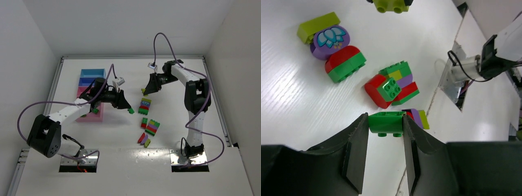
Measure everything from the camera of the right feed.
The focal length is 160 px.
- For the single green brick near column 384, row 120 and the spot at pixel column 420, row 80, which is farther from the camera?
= spot at pixel column 420, row 80
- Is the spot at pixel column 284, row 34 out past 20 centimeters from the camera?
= Yes
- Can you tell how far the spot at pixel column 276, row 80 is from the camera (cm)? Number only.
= 22.9
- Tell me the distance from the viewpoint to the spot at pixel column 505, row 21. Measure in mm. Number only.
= 607
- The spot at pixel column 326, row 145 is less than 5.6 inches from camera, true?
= Yes
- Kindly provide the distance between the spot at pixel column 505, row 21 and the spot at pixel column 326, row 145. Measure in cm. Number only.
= 77.0
